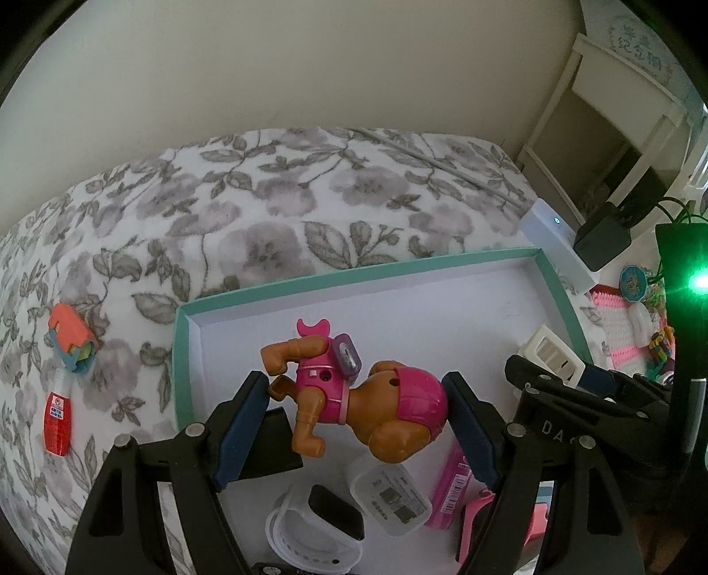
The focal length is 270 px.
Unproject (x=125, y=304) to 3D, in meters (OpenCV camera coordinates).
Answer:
(-0.182, 0.001, 0.162)

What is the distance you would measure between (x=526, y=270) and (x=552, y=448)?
0.20 meters

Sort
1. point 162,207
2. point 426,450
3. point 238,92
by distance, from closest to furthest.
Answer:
point 426,450, point 162,207, point 238,92

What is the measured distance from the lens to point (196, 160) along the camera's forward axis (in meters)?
0.24

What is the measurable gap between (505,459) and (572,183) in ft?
2.10

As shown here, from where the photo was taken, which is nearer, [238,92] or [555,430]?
[555,430]

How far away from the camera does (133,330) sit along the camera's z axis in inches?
6.13

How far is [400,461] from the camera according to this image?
87 millimetres

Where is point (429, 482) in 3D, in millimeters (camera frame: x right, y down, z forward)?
(48, 111, 138)

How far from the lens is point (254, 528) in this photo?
11.3 cm

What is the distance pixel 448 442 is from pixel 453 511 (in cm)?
4.7

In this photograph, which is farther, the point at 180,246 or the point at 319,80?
the point at 319,80

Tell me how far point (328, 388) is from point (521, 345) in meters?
0.17

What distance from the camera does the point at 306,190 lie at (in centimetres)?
23.1

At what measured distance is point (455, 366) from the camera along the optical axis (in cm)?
17.4

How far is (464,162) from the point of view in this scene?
0.29 m

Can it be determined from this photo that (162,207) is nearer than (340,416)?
No

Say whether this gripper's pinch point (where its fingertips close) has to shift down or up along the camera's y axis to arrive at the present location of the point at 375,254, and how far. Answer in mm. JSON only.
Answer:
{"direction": "up", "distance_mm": 72}

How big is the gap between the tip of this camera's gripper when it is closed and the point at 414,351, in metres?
0.06

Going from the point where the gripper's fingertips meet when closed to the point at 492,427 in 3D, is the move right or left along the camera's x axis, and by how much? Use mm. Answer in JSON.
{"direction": "right", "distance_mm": 44}

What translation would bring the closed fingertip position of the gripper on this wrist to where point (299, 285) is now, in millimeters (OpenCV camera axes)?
(-31, -46, 30)

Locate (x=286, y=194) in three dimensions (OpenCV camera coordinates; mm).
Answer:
(-59, -99, 227)

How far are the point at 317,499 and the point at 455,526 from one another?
3.83 inches

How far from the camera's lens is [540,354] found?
15.5cm

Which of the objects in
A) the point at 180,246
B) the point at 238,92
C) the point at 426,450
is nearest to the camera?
the point at 426,450

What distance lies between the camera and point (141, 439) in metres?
0.13

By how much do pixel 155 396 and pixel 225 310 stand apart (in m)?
0.08
